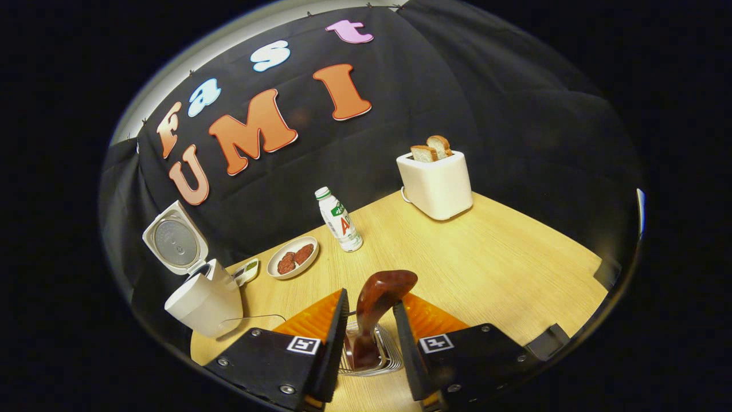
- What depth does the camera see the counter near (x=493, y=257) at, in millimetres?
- approximately 256 millimeters
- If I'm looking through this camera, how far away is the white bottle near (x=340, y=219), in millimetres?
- approximately 433 millimeters
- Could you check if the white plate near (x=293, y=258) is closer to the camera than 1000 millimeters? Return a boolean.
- true
